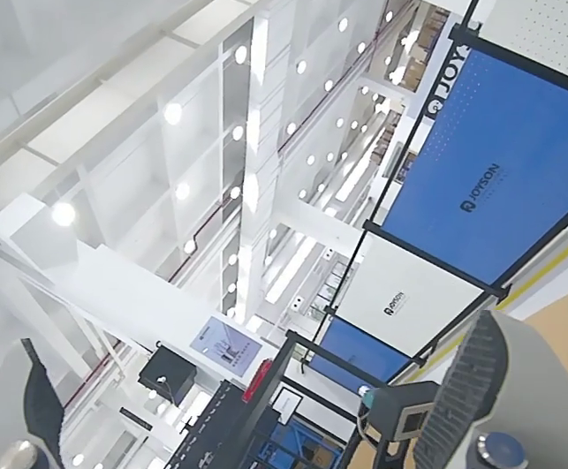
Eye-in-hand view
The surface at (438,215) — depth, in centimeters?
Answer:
about 282.9 centimeters
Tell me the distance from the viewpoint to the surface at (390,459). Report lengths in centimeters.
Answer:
about 32.9 centimeters
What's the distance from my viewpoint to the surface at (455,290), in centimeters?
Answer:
about 306.8 centimeters
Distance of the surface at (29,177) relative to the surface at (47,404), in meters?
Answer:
about 4.084 meters
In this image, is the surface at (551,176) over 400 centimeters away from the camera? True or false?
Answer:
false
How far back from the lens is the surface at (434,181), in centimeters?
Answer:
about 269.3 centimeters
